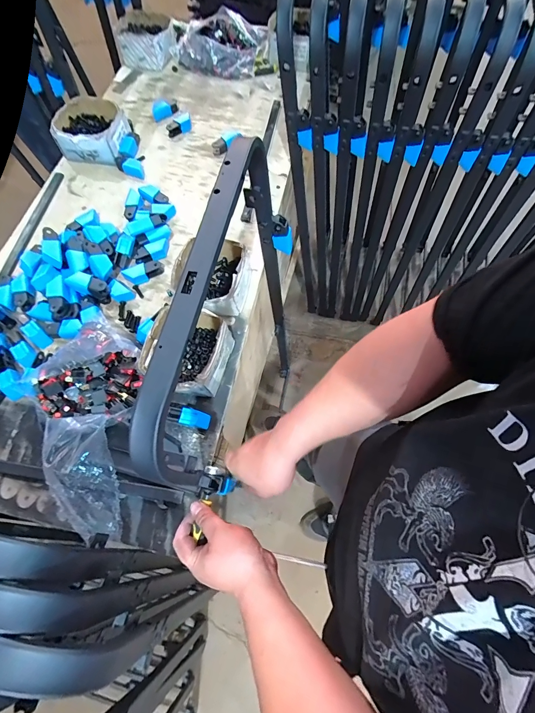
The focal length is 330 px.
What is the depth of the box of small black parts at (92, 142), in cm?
93.6
